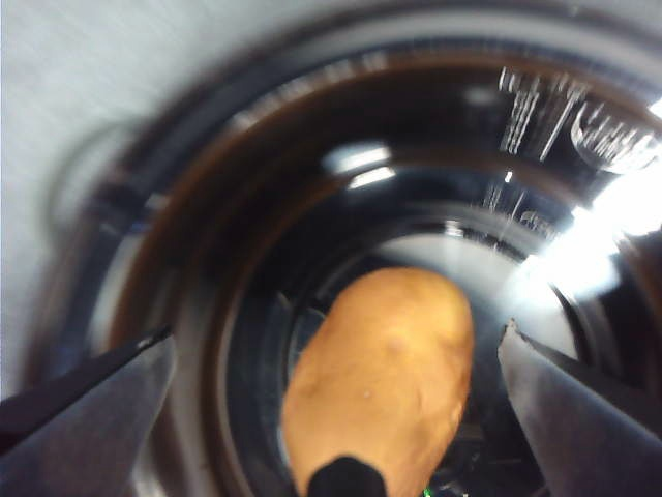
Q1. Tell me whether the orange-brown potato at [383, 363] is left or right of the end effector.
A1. Right, I think.

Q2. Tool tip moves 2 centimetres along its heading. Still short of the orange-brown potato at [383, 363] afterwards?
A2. No

